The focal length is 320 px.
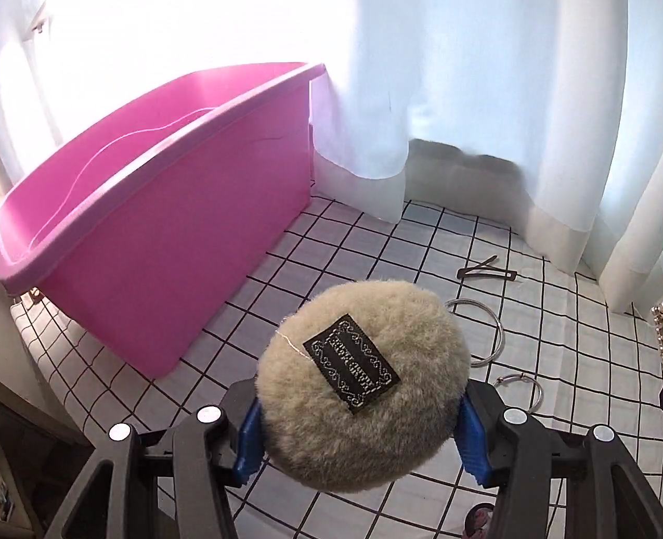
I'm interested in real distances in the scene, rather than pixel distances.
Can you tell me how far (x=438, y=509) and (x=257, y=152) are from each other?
330mm

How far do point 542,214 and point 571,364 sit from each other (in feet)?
0.539

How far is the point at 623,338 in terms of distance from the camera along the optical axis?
0.238 m

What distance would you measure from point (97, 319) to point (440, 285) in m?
0.308

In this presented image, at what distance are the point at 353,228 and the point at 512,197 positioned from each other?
7.96 inches

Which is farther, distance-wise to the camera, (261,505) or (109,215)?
(261,505)

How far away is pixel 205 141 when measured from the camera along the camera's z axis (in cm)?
20.5

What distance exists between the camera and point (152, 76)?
42.3cm

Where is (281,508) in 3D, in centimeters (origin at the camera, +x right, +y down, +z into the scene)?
(-4.3, 17.8, 18.8)

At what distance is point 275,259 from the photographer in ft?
1.178

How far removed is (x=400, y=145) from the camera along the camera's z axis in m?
0.318

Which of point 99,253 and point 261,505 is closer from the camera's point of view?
point 99,253

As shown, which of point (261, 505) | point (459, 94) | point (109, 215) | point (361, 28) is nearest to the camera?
point (109, 215)

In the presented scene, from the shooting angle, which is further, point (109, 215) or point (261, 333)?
point (261, 333)

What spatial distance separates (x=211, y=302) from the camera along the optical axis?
0.297 m

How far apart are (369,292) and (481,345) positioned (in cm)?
21.9

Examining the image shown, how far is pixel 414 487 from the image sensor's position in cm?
19.2

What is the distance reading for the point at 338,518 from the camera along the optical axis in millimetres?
181

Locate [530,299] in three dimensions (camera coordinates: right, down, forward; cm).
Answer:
(20.9, 3.2, 29.0)

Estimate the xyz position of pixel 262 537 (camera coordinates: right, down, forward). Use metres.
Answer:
(-0.058, 0.198, 0.171)

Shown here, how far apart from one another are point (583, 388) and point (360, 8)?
40.0 cm

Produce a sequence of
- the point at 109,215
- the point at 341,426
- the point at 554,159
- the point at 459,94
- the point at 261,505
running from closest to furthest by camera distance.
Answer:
1. the point at 341,426
2. the point at 109,215
3. the point at 261,505
4. the point at 554,159
5. the point at 459,94

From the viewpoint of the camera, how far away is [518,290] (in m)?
0.300
